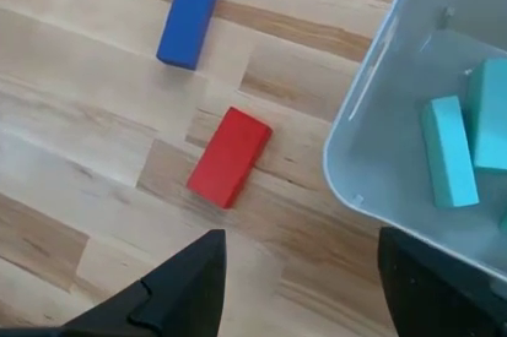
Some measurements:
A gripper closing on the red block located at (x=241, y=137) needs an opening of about 0.032 meters.
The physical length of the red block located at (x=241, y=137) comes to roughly 0.059 meters.
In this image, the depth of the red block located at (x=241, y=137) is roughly 0.257 meters.
